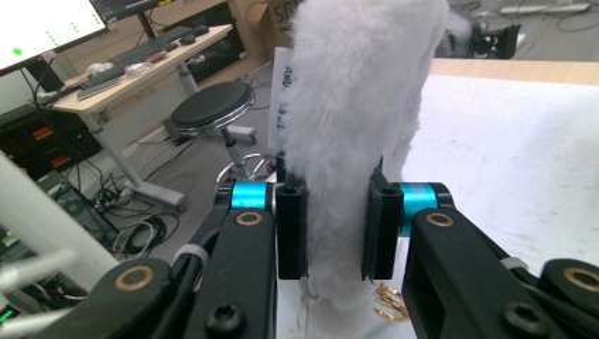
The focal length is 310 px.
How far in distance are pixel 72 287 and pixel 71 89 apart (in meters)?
0.81

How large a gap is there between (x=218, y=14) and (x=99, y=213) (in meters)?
1.78

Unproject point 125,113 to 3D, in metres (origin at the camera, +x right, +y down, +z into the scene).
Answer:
(-0.933, -0.298, 1.628)

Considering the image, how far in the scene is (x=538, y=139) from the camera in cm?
38.3

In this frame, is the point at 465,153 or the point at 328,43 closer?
the point at 328,43

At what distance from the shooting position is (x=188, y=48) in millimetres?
1362

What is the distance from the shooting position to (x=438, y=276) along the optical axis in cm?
6.1

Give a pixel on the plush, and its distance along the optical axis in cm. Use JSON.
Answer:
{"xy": [353, 106], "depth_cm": 8.7}

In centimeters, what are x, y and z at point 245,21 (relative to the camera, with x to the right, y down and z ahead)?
(-45.8, -123.9, 256.1)

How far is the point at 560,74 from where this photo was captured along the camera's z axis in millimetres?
487

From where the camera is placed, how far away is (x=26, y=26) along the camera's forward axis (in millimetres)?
1178

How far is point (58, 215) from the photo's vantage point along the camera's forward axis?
0.15 m

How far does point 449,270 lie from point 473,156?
388 millimetres

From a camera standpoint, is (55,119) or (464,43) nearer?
(464,43)

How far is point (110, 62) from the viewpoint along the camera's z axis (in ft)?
4.88

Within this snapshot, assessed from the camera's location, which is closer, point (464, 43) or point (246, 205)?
point (246, 205)

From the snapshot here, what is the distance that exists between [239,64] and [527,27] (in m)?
2.17

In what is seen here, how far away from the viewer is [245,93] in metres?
1.09
